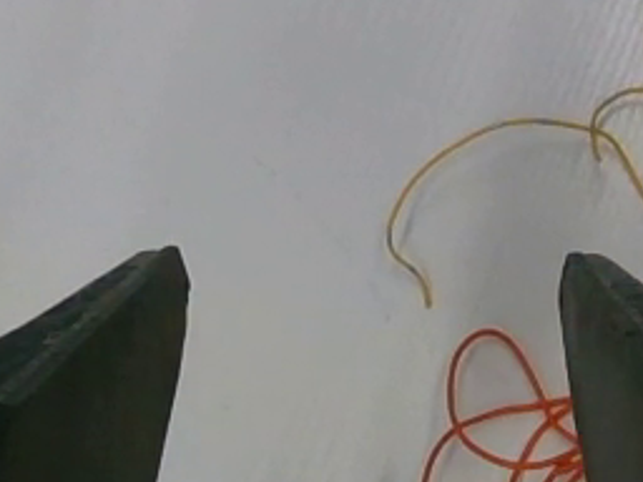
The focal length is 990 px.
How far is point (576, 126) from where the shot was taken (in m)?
0.285

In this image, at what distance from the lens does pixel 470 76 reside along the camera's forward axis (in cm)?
29.8

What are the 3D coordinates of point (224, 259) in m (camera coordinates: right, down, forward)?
(-0.030, 0.005, 0.317)

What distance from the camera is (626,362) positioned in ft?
0.351

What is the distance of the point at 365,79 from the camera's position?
0.309 metres

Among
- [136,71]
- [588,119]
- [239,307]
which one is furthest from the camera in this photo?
[136,71]

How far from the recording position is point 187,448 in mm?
314

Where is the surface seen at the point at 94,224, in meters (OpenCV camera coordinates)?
(-0.075, -0.006, 0.334)

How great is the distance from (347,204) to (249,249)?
35 millimetres

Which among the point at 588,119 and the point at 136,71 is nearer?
the point at 588,119

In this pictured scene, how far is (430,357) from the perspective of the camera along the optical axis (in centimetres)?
29.2

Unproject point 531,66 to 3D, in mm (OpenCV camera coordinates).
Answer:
(64, -53, 292)

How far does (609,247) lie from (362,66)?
0.095 meters

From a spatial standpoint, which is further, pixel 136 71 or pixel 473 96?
pixel 136 71

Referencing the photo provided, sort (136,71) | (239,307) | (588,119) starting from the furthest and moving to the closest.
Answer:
(136,71) > (239,307) > (588,119)

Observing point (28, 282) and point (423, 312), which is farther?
point (28, 282)

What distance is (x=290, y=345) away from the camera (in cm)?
30.7

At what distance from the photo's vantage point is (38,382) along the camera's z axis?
0.098m

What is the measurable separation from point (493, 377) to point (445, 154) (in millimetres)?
68

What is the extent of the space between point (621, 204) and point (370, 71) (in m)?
0.089

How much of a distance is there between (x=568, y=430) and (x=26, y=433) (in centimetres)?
20.9

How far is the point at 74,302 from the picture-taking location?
123mm

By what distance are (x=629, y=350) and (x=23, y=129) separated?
0.927 feet
